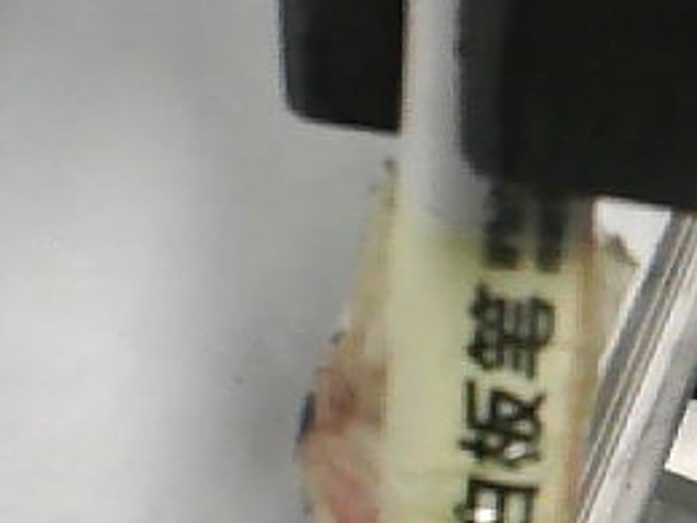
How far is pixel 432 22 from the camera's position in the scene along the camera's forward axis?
79 mm

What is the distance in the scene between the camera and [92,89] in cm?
19.5

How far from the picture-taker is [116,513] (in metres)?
0.188

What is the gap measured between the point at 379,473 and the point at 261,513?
114 mm

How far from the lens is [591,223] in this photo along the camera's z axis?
8.2 cm

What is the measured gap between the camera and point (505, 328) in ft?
0.270

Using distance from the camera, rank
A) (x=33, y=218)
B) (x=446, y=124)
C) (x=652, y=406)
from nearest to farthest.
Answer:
(x=446, y=124) < (x=33, y=218) < (x=652, y=406)

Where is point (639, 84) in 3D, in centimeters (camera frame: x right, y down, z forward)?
(1.6, -1.0, 7.1)

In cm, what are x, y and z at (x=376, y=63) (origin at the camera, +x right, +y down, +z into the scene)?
(0.2, -1.3, 8.8)

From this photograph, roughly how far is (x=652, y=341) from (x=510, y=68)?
192mm

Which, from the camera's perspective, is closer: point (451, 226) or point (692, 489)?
point (451, 226)

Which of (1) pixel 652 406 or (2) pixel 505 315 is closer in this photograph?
(2) pixel 505 315

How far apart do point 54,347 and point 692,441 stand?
276 mm

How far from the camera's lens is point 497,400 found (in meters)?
0.084

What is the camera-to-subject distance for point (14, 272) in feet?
0.606

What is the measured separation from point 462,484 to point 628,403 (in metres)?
0.168

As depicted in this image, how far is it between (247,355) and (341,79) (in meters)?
0.117

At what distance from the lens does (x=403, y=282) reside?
0.276ft

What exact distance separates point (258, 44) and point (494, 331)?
13.8cm

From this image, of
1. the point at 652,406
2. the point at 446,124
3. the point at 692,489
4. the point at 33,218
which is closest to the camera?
the point at 446,124

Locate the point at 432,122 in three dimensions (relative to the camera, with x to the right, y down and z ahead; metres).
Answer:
(0.005, -0.008, 0.080)

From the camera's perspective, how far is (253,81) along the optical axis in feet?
0.692

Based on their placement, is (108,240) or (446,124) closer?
(446,124)
